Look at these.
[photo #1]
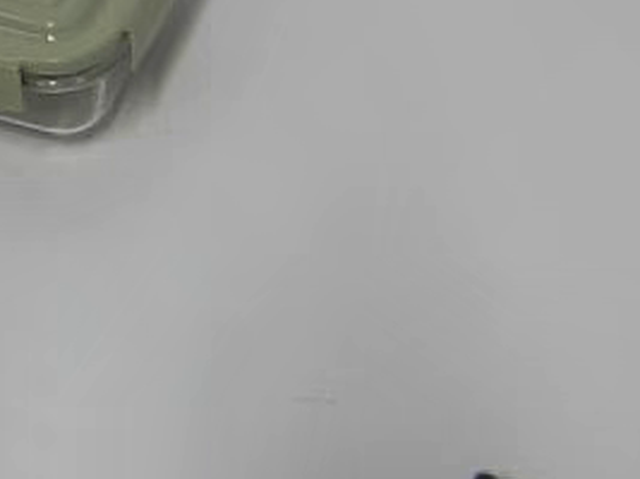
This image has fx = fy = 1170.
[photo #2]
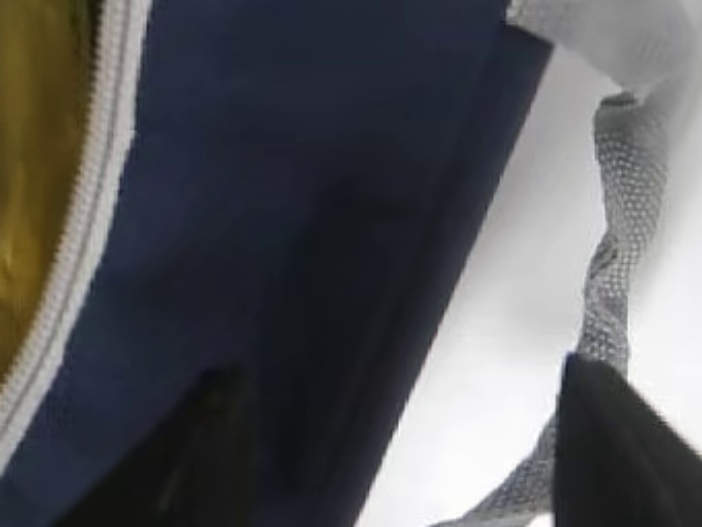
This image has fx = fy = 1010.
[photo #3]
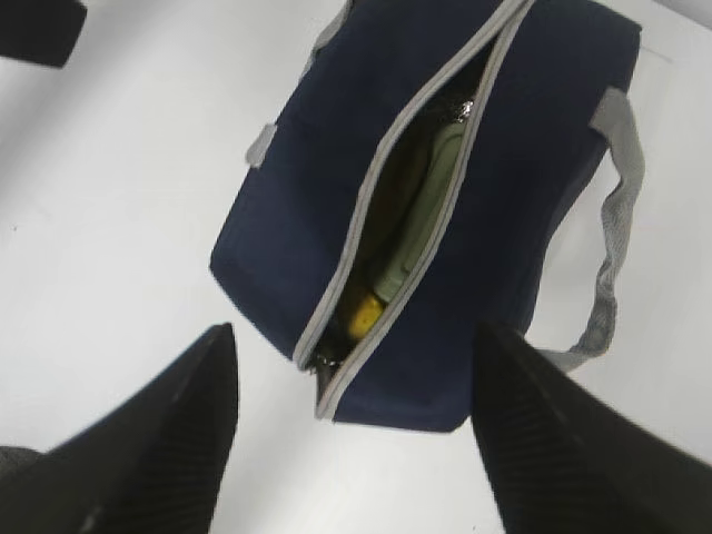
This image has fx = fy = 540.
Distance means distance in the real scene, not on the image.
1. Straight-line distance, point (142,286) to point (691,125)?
Estimated: 45.4 cm.
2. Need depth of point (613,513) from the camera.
I'd say 6.0 cm.
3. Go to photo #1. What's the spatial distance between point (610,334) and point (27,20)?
The distance is about 23.1 cm.
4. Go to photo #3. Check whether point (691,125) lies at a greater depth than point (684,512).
yes
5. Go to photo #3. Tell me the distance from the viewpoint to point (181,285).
It's 44.9 cm away.
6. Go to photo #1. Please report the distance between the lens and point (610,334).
The camera is 41.9 cm from point (610,334).
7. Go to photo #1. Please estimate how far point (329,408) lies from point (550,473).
Roughly 7.3 cm.
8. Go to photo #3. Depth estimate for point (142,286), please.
It's about 45.3 cm away.
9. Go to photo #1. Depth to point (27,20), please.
That's 41.2 cm.
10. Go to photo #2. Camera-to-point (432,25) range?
Looks like 12.7 cm.
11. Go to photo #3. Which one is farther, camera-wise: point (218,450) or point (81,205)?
Farther: point (81,205)
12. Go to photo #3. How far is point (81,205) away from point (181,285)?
About 11.7 cm.
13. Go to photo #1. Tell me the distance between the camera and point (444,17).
51.9 cm from the camera.
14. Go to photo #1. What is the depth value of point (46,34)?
Its depth is about 41.1 cm.
